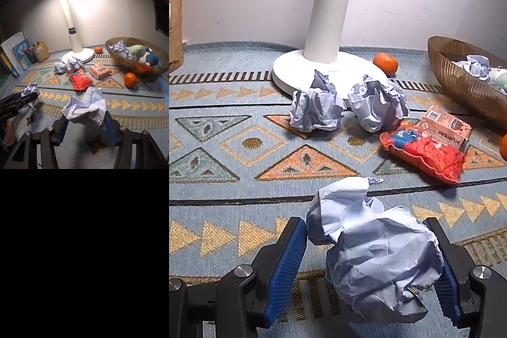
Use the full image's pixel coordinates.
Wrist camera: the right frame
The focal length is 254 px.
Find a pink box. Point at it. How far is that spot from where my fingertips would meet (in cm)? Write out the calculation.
Where the fingertips would meet: pixel (360, 223), depth ~ 13.1 cm
Pink box: pixel (447, 129), depth ~ 27.6 cm
Ahead = object depth - fingertip depth = 27.6 - 13.1 = 14.5 cm
Right of the fingertips ~ 9.8 cm
Down from the fingertips ~ -6.6 cm
Straight-line distance = sqrt(ahead**2 + right**2 + down**2) = sqrt(14.5**2 + 9.8**2 + (-6.6)**2) = 18.7 cm
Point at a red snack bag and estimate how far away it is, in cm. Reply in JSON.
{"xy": [426, 152], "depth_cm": 23.2}
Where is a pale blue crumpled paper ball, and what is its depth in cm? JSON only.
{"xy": [377, 253], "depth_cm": 9.0}
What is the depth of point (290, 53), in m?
0.343
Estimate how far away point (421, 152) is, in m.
0.232
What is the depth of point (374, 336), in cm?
12.2
